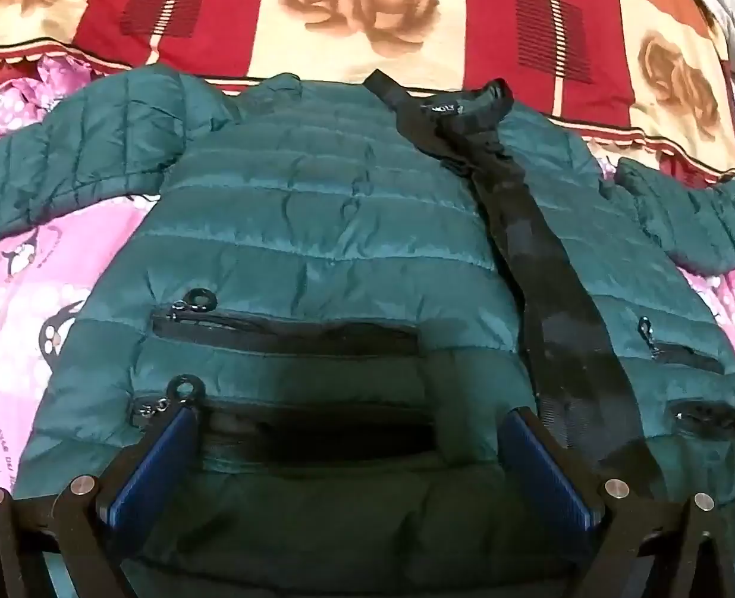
Question: If I'm looking through this camera, how far away is point (526, 478)? Tell me briefly.
Answer: Point (526, 478) appears at a camera distance of 77 mm.

Question: Checking: how far is point (274, 65) from my camera right now? Tell me briefly.
Answer: Along the camera's viewing axis, point (274, 65) is 435 mm out.

Question: What's the camera depth reading for point (404, 63)? Tell me briefly.
Answer: Point (404, 63) lies at roughly 418 mm from the camera.

Question: Estimate the true distance between point (447, 119) and point (143, 62). Use a full sentence.
Answer: The segment joining point (447, 119) and point (143, 62) has a length of 463 mm.

Question: Check whether point (484, 49) lies at a greater depth than point (447, 119). (Y/N)
Answer: Y

Question: Which is nearer to the camera, would you say: point (334, 101) or point (143, 62)? Use a full sentence.
Answer: When point (334, 101) and point (143, 62) are compared by distance to the camera, the closer is point (334, 101).

